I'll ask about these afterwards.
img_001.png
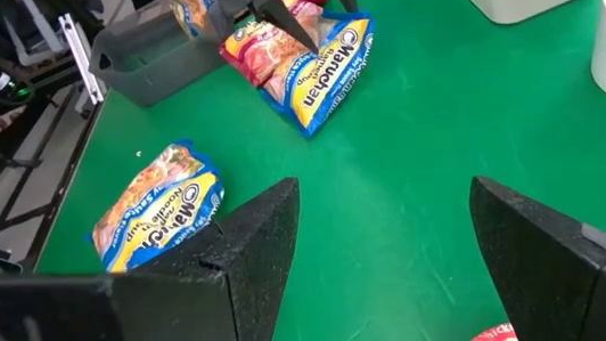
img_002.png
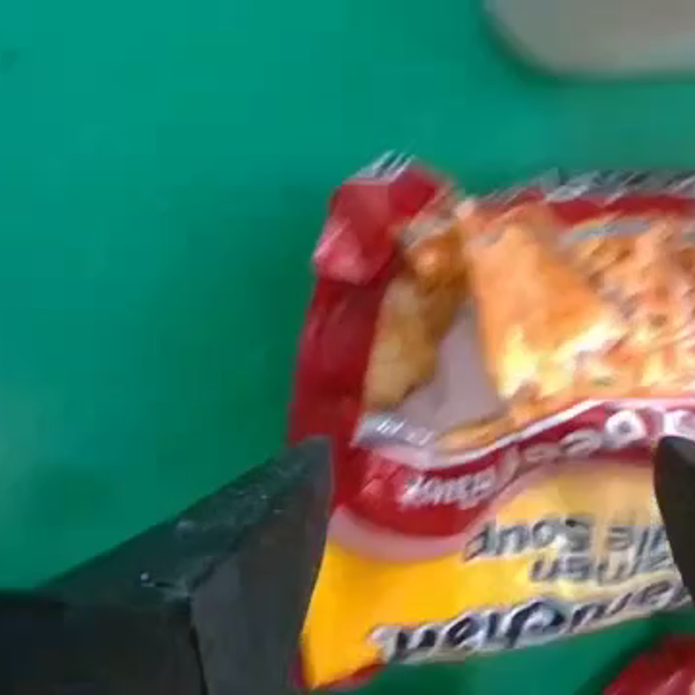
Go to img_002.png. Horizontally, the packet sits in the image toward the right.
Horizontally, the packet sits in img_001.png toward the left.
